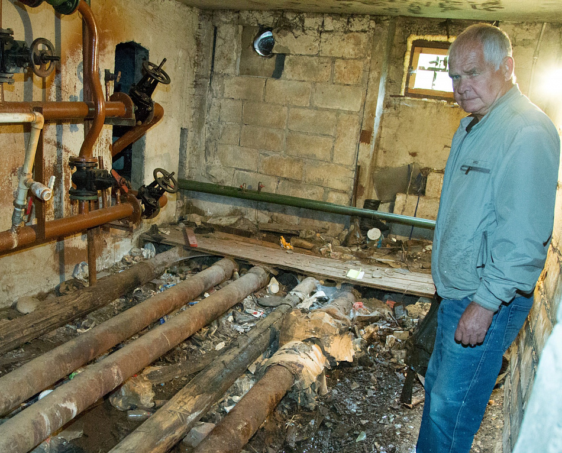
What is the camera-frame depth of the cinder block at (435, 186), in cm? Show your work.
Opposite edges: (435, 171), (432, 197)
Real size across the view ~ 33.3 cm
Size in pixels = sqrt((435 - 432)**2 + (197 - 171)**2) = 26 px
Focal length ~ 430 px
Depth = focal length * real size / size in pixels = 430 * 33.3 / 26 = 550.7 cm
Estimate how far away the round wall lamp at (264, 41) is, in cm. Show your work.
Opposite edges: (264, 28), (264, 57)
Real size across the view ~ 38.3 cm
Size in pixels = 57 - 28 = 29 px
Depth = focal length * real size / size in pixels = 430 * 38.3 / 29 = 567.9 cm
